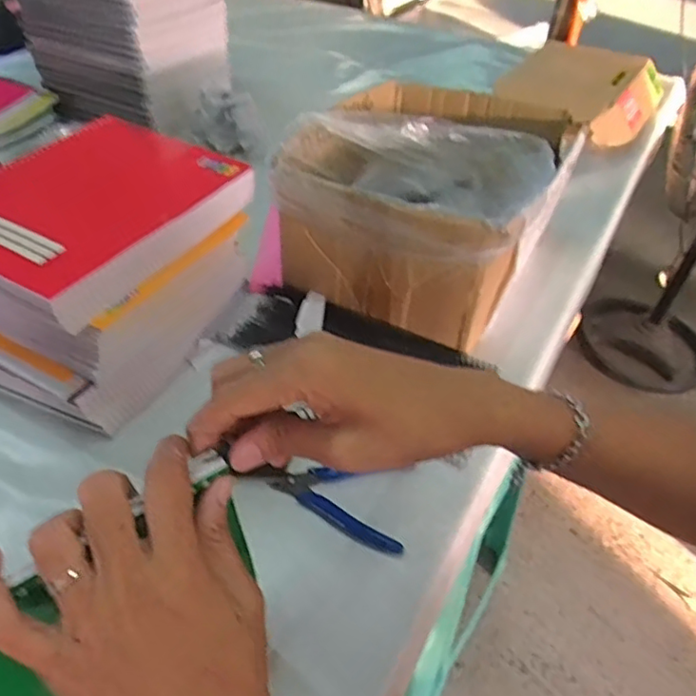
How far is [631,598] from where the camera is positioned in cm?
121.9

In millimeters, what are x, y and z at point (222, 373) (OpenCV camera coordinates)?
(-61, 12, 289)

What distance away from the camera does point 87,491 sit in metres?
0.252

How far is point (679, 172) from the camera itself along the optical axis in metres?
1.238

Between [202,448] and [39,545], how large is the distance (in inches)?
3.08

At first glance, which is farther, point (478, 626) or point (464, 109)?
point (478, 626)

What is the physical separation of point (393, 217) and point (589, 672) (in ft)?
3.361

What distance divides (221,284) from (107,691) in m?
0.449

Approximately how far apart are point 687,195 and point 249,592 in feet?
4.377

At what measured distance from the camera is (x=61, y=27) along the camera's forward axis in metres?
0.884

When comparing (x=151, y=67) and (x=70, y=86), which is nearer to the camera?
(x=151, y=67)

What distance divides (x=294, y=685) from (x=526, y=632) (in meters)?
0.935

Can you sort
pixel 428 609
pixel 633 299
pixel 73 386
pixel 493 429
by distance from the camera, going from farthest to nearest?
pixel 633 299 > pixel 73 386 > pixel 428 609 > pixel 493 429

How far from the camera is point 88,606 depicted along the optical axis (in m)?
0.235

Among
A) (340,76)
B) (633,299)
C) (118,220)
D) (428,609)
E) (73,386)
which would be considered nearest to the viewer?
(428,609)

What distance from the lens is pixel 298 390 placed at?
10.45 inches

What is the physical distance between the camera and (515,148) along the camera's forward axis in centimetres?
65.0

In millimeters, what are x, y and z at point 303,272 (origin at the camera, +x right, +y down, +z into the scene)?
(-48, -83, 648)

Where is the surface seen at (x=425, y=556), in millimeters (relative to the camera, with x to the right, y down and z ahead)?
(60, 163, 462)

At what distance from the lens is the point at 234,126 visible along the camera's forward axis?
864 mm

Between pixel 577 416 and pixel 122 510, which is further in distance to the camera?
pixel 577 416

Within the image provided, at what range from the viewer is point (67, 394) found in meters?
0.502

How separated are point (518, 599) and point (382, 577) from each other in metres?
0.900
